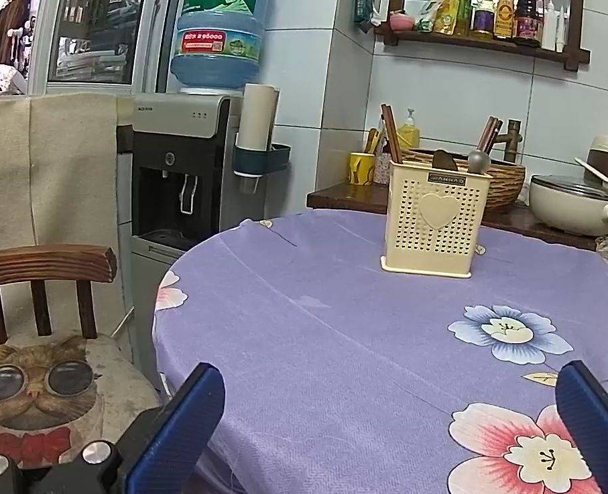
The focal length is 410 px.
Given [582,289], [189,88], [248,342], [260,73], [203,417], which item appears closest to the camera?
[203,417]

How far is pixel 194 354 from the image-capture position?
0.348 meters

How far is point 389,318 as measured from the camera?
17.22 inches

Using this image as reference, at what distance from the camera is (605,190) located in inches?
33.91

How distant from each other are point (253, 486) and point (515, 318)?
35.2cm

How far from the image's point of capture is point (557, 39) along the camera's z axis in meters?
1.054

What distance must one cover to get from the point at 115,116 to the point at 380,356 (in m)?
1.025

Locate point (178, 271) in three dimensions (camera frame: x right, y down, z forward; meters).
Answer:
(-0.168, 0.031, 0.530)

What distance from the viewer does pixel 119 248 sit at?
116.4 centimetres

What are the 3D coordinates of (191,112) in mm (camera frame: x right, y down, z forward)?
(-294, -330, 977)

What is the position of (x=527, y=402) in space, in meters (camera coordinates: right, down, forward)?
(0.178, 0.130, 0.284)

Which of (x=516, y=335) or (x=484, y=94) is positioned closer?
(x=516, y=335)

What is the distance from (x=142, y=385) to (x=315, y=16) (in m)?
1.057

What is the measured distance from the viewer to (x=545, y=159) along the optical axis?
1238 millimetres

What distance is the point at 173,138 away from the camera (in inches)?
40.23

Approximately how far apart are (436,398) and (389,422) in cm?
5.2

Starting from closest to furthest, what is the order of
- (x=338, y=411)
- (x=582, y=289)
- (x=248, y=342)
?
(x=338, y=411)
(x=248, y=342)
(x=582, y=289)

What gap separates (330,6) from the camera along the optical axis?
1.047m

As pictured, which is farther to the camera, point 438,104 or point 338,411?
point 438,104

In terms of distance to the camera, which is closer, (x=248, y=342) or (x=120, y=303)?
(x=248, y=342)

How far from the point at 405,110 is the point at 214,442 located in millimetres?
1371

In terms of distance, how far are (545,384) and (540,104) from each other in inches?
49.07

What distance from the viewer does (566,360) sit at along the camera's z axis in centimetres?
33.9
